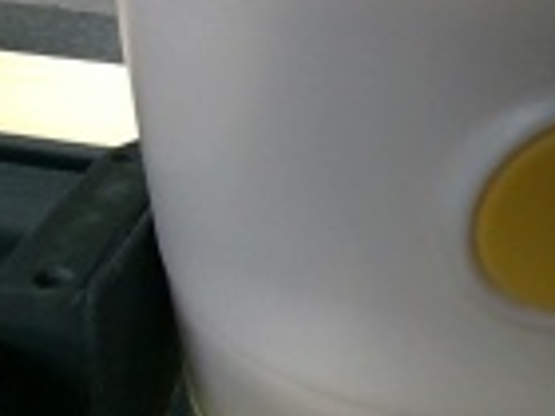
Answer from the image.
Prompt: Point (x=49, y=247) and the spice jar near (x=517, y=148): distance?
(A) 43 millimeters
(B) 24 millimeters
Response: (A) 43 millimeters

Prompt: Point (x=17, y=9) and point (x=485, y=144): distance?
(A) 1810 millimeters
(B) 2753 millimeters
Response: (A) 1810 millimeters

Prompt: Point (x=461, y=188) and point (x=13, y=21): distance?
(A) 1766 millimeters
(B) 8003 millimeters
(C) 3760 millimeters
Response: (A) 1766 millimeters

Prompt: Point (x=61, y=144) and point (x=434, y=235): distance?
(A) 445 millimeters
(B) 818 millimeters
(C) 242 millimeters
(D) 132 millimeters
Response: (C) 242 millimeters

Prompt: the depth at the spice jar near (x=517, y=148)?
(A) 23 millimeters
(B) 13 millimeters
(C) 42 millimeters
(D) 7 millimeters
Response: (C) 42 millimeters

